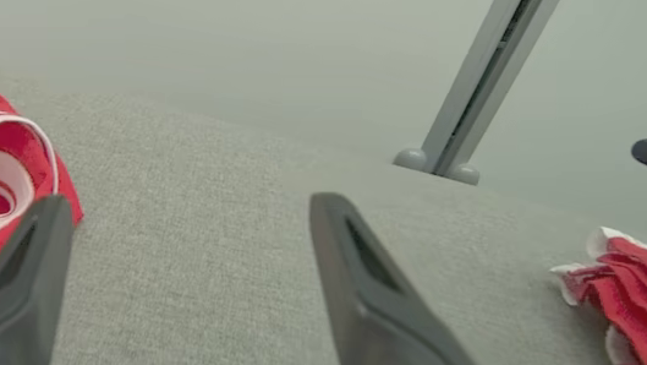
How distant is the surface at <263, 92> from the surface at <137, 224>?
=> It comes to 48.9 centimeters.
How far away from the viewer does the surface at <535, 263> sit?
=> I'd estimate 38.5 centimeters.
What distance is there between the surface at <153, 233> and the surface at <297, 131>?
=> 51.3 centimeters or so.
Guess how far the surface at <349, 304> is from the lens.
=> That's 8.4 centimeters.
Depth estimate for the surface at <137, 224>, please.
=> Approximately 28.7 centimeters.
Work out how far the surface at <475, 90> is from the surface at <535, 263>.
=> ~43.5 centimeters
